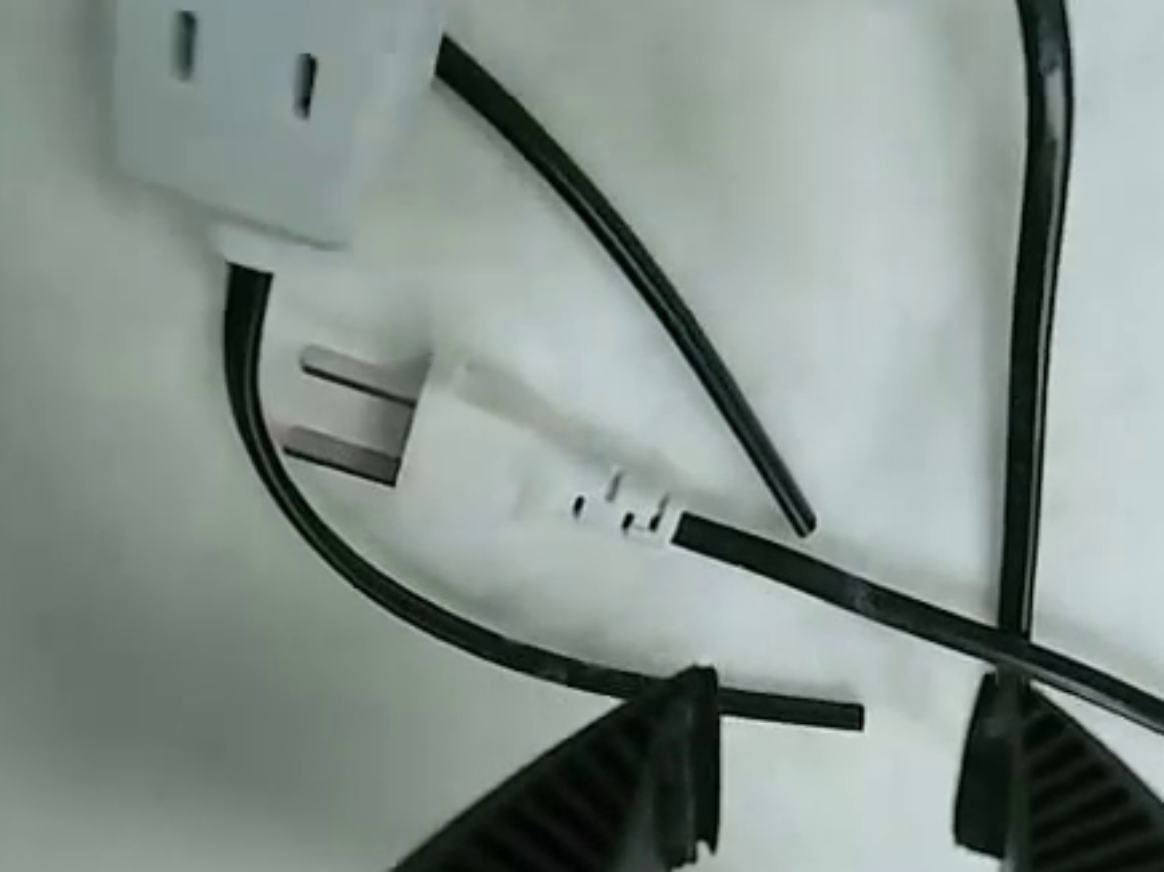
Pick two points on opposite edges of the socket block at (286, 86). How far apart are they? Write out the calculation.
Real size ≈ 3.2 cm
Opposite edges: (111, 86), (424, 86)
Apparent size = 424 − 111 = 313 px
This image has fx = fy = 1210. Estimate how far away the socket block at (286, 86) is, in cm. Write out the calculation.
Depth = focal length × real size / apparent size = 1210 × 3.2 / 313 = 12.4 cm
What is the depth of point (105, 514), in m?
0.179
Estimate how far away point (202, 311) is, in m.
0.163
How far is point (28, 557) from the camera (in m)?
0.183
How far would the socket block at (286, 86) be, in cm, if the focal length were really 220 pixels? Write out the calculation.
Depth = focal length × real size / apparent size = 220 × 3.2 / 313 = 2.2 cm
